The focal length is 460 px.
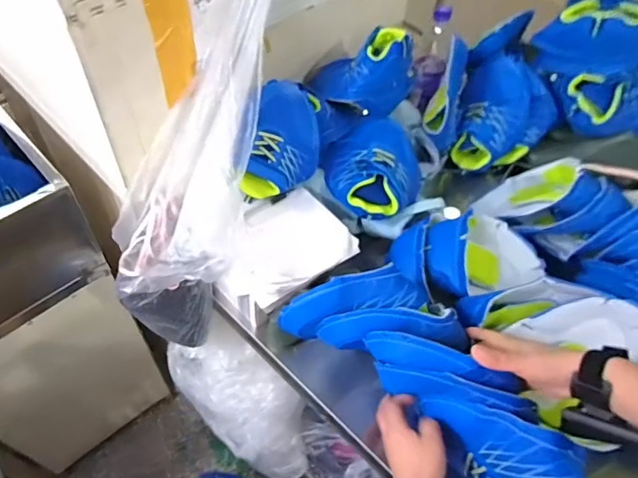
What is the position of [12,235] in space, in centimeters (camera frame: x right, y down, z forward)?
(-76.6, -1.3, 105.7)

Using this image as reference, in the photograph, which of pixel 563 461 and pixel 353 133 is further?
pixel 353 133

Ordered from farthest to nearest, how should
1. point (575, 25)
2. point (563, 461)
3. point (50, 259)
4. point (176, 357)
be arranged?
point (50, 259) → point (176, 357) → point (575, 25) → point (563, 461)

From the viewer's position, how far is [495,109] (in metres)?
0.94

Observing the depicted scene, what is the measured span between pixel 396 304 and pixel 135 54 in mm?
469

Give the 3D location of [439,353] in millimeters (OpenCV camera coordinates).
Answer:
(132, 134, 550)

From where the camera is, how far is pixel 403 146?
2.813 feet

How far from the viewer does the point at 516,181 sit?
95.9 cm

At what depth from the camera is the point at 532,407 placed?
54.4 cm

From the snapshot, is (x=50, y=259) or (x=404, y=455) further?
(x=50, y=259)

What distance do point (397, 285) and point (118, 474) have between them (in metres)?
1.14

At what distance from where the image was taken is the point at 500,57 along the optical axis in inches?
37.64

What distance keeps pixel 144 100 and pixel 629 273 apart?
2.339 ft

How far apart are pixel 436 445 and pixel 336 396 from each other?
231 millimetres

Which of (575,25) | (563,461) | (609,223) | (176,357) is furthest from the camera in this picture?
(176,357)

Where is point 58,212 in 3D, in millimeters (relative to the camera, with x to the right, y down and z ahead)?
(-701, -75, 1166)

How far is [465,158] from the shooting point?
3.251ft

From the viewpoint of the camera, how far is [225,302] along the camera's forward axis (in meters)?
0.77

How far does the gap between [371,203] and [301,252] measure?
6.24 inches

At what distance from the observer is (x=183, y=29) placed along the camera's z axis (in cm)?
64.8

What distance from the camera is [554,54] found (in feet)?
3.07

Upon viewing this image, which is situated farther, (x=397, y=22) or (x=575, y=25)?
(x=397, y=22)

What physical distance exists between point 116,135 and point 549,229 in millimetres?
701
